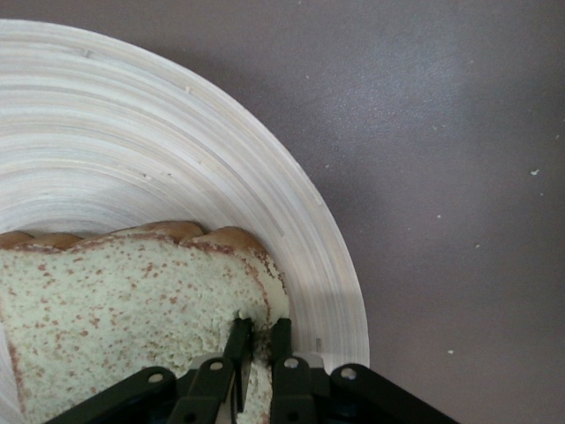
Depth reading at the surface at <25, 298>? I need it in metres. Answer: 0.158
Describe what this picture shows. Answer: A black gripper is at the edge of a slice of speckled bread on a round, pale plate with a streaked pattern, on a grey-brown surface with a few crumbs.
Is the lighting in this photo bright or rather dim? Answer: Rather dim
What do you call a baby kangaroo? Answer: A joey
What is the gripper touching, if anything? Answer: The edge of a slice of bread
